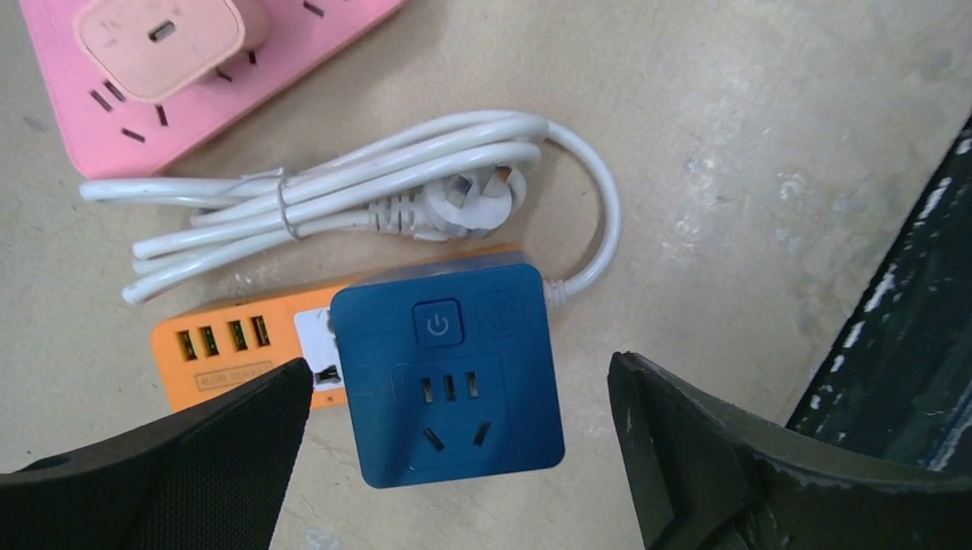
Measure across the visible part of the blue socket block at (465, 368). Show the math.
Physical span ≈ 5.8 cm
Edge pixels: (345, 387), (551, 356)
Span in pixels = sqrt((551 - 345)^2 + (387 - 356)^2) = 208 px
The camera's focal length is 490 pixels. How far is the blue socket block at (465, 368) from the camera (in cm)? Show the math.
Depth = focal length * physical span / span in pixels = 490 * 5.8 / 208 = 13.7 cm
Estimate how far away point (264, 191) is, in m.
0.190
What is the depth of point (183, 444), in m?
0.084
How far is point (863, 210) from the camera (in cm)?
21.6
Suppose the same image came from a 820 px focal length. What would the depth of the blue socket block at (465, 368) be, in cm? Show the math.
Depth = focal length * physical span / span in pixels = 820 * 5.8 / 208 = 22.9 cm
